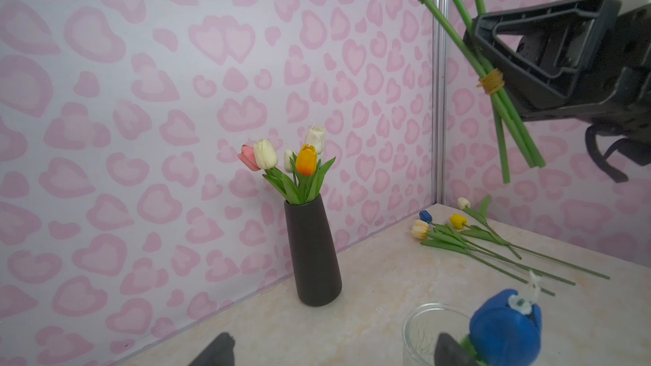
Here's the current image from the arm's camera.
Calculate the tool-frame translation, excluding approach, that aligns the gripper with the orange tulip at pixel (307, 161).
You'd move 3.1 cm to the left and 2.9 cm down.
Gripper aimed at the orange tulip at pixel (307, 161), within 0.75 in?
no
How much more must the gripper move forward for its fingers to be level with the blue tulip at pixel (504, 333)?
That'd be 2.4 cm.
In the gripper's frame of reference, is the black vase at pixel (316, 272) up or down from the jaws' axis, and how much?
The TCP, moving up or down in the end effector's frame to center on the black vase at pixel (316, 272), needs to go 24.6 cm down.
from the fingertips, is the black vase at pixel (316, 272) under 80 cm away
yes
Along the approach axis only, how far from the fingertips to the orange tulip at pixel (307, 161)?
29.9 cm ahead.
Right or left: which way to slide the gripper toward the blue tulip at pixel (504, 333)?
Should be right.
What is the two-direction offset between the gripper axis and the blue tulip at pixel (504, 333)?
Aligning the claw with the blue tulip at pixel (504, 333) in gripper coordinates takes 8.9 cm to the right and 2.5 cm down.
